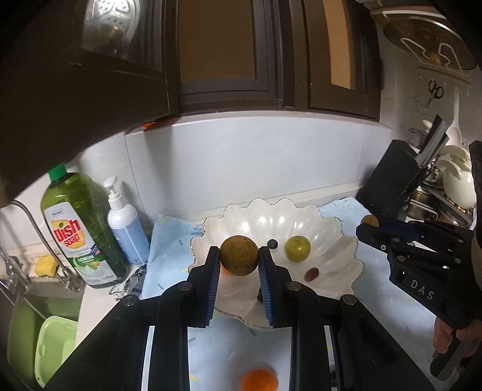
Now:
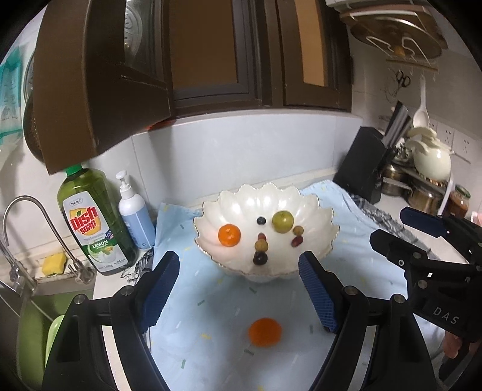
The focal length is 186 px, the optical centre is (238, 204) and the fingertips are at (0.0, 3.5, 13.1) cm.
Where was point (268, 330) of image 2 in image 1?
[263, 385]
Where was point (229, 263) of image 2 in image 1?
[227, 297]
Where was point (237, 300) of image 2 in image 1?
[232, 342]
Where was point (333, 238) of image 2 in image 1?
[356, 278]
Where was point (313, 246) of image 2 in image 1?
[330, 282]
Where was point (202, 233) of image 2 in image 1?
[200, 258]
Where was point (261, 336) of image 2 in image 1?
[254, 388]
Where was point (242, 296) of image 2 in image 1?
[239, 338]
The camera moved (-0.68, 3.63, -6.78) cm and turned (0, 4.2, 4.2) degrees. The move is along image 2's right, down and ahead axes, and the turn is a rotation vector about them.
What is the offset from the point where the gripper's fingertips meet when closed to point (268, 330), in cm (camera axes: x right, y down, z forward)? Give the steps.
Match in image 1: (263, 385)
Lens distortion: too large to triangulate
Depth by eye ≈ 20.2 cm
Right of the camera ≈ 4.0 cm
Down from the camera ≈ 16.7 cm
Offset = (right, down, depth) − fingertips = (4.0, 16.7, 20.2) − (0.0, 3.5, 13.1) = (4.0, 13.2, 7.1) cm
If I closed now, would that point be between the fingertips? no
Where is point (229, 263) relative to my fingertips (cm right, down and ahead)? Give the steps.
Match in image 1: (227, 297)
Lens distortion: too large to triangulate
Depth by eye ≈ 32.6 cm
Right of the camera ≈ -1.7 cm
Down from the camera ≈ 10.8 cm
Offset = (right, down, depth) − fingertips = (-1.7, 10.8, 32.6) − (0.0, 3.5, 13.1) = (-1.7, 7.3, 19.5) cm
If I closed now, would that point be between the fingertips? no
